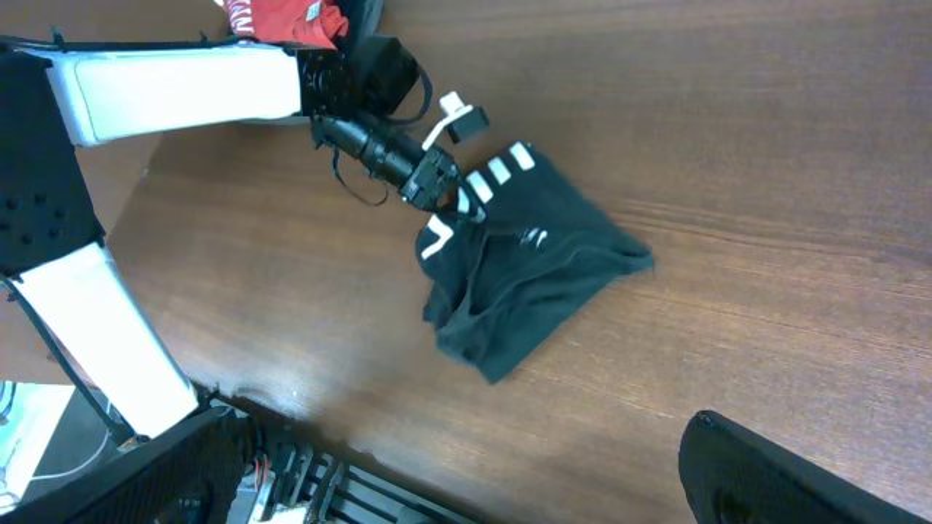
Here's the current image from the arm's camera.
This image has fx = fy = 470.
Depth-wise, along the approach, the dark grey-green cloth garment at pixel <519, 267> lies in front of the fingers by 39 centimeters.
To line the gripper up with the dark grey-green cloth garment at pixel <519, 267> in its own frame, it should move 6 centimeters to the right and 15 centimeters down.
